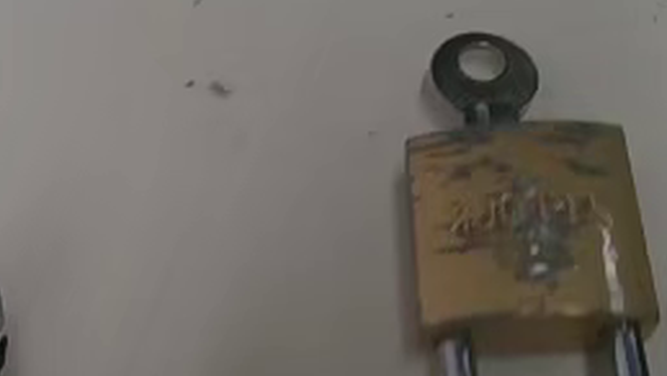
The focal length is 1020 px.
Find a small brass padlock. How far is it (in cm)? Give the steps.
Pixel: (531, 253)
Endpoints: (419, 288), (649, 262)
Size in pixels = √((649 - 419)² + (288 - 262)²) = 231 px
True size ≈ 2.2 cm
Depth = focal length · true size / size in pixels = 1020 · 2.2 / 231 = 9.7 cm
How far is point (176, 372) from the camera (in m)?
0.105
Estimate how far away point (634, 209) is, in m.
0.100
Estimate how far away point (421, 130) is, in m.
0.117
